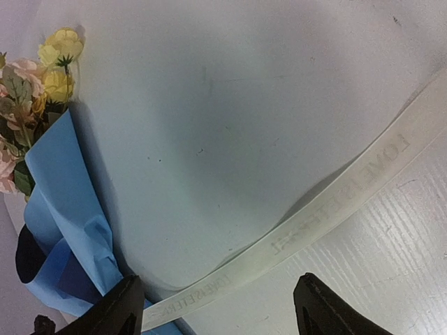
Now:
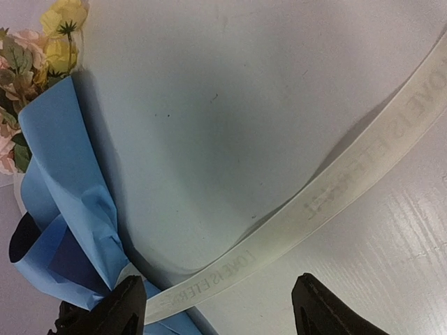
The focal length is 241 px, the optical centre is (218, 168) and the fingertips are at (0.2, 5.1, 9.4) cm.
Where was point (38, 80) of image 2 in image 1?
[36, 108]
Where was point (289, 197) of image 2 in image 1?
[259, 237]
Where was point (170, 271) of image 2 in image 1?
[160, 287]
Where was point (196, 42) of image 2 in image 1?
[185, 100]
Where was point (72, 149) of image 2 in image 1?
[74, 183]
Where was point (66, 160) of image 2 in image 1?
[68, 193]
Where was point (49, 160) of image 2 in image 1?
[54, 194]
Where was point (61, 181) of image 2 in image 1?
[66, 214]
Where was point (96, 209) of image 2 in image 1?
[95, 234]
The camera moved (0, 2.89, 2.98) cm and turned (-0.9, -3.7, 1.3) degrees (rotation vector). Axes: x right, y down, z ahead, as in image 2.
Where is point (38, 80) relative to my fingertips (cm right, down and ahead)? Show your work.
In image 1: (36, 108)
Lens distortion: too large to triangulate
Depth by eye ≈ 19.3 cm
Right of the camera ≈ -19.0 cm
Down from the camera ≈ -9.2 cm
Offset = (right, down, depth) - fingertips = (-19.0, -9.2, 19.3) - (0.2, 5.1, 9.4) = (-19.2, -14.3, 9.9) cm
Between the fingers? no
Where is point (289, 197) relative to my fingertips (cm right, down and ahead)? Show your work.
In image 1: (259, 237)
Lens distortion: small
Corrected for the turn = (259, 237) rotated by (0.9, 3.7, -1.3) degrees = (277, 233)
Disparity in y = 233 - 197 = 36 px
Pixels from centre = 233 - 168 = 65 px
Depth = (focal length · move down - pixels from centre · move ahead) / disparity = (241 · 2.89 - 65 · 2.98) / 36 = (696.49 - 193.7) / 36 = 502.79 / 36 = 14.0 cm
Right of the camera ≈ 4.2 cm
Down from the camera ≈ 1.8 cm
Offset = (right, down, depth) - fingertips = (4.2, 1.8, 14.0) - (0.2, 5.1, 9.4) = (4.0, -3.3, 4.6) cm
Between the fingers? no
